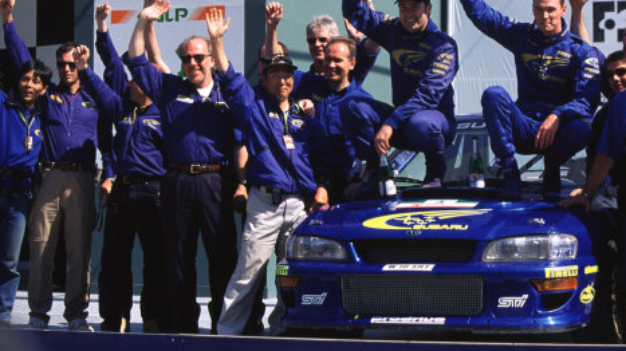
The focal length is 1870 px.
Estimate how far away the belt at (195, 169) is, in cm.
1157.8
